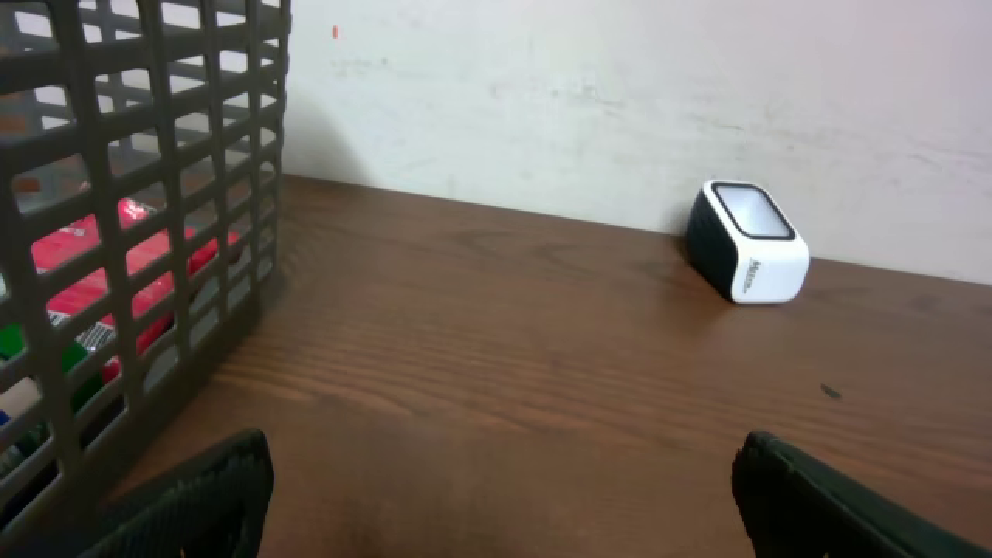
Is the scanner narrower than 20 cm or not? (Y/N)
Y.
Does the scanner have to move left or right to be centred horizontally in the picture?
left
